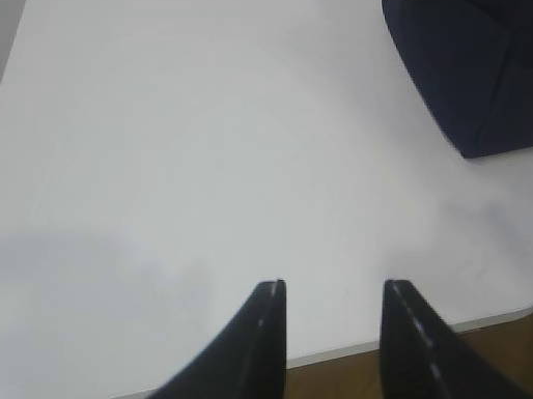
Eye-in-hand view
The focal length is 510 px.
In the wrist camera frame, the gripper points at the bag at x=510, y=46 by going up.
To be level with the bag, the gripper must still advance 23.6 centimeters.
The off-center distance of the bag from the gripper centerline is 11.4 centimeters right.
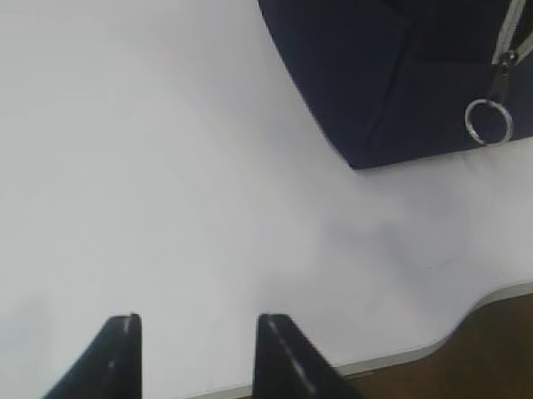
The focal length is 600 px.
To be level with the zipper at x=485, y=121, the gripper must still advance 28.2 centimeters.
The off-center distance of the zipper at x=485, y=121 from the gripper centerline is 18.7 centimeters right.
